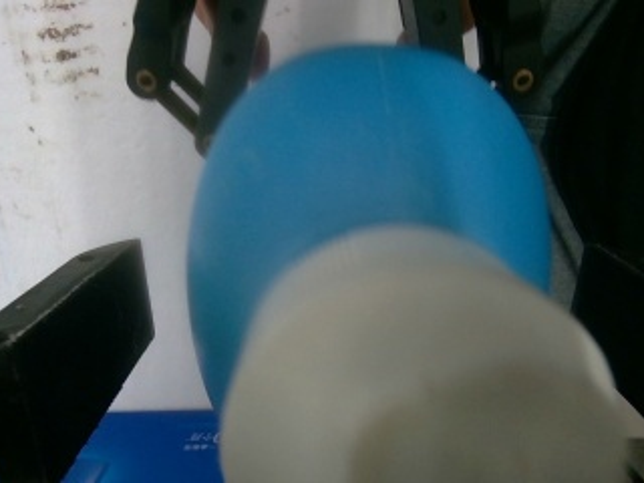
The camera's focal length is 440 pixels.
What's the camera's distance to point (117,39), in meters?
It's about 0.230 meters away.
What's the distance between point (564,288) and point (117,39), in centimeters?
Somewhere around 37.3 centimeters.
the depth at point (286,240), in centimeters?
Around 8.8 centimeters.
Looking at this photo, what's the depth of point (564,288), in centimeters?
Depth: 36.9 centimeters.
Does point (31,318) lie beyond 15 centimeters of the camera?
no
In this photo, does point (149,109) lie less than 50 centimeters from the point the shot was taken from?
yes
